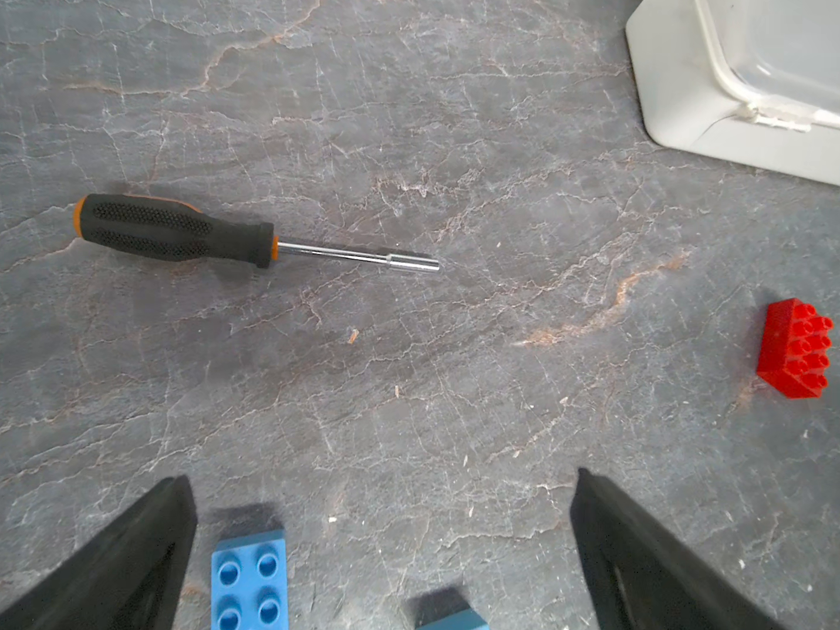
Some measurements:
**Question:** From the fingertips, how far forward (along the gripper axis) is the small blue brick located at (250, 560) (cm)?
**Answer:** 4.1 centimetres

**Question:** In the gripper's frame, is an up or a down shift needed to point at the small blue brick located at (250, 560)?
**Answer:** down

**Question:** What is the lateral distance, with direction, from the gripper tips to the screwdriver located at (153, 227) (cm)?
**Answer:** left by 11.0 centimetres

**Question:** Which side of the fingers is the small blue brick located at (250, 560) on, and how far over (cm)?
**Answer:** left by 5.5 centimetres

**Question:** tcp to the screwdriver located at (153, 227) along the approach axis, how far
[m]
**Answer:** 0.123 metres

